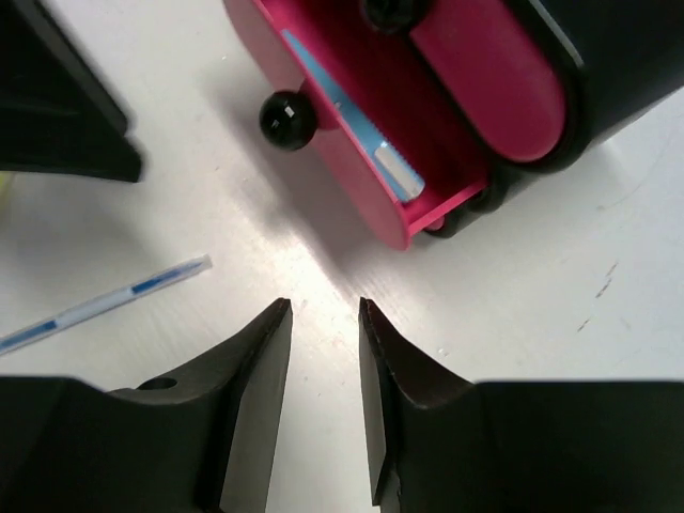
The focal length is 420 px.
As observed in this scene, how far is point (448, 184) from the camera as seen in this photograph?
0.240 m

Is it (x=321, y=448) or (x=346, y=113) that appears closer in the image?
(x=346, y=113)

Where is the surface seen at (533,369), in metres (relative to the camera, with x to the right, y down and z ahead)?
(0.141, 0.078, 0.307)

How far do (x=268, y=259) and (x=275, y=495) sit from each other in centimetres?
15.4

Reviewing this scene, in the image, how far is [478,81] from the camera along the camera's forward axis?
0.585 feet

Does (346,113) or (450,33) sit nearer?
(450,33)

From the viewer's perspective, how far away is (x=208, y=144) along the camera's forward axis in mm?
303

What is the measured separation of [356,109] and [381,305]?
13.5 centimetres

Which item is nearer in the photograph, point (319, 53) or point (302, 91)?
point (302, 91)

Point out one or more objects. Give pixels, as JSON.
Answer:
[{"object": "light blue pen", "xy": [337, 100]}]

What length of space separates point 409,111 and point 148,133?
18.7cm

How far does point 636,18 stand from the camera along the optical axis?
5.76 inches

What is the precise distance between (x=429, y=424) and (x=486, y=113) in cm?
17.1

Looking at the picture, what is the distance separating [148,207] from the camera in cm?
28.7

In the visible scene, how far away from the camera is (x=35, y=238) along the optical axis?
0.272 metres

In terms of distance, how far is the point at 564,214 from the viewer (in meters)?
0.337

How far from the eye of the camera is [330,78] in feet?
0.776

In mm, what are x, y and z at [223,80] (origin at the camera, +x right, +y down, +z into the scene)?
(-89, -138, 314)
